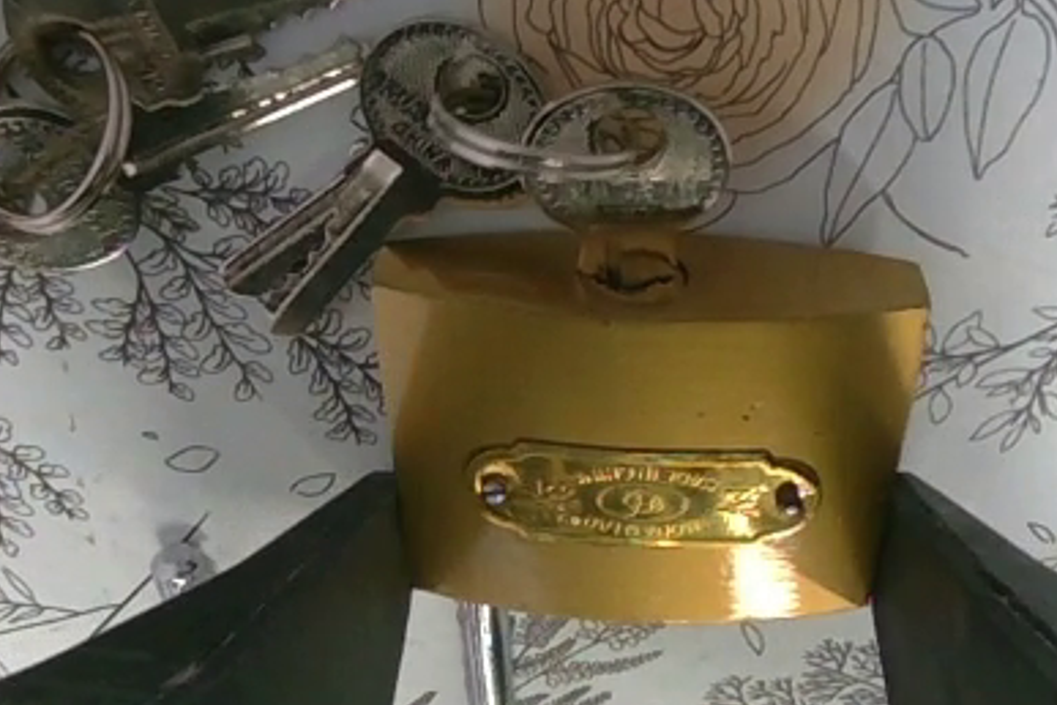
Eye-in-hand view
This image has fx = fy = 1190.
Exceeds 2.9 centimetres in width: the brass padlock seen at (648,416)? Yes
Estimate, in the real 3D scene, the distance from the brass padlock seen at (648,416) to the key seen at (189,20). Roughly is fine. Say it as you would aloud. Six centimetres
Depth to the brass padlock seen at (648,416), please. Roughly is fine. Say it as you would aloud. Twelve centimetres
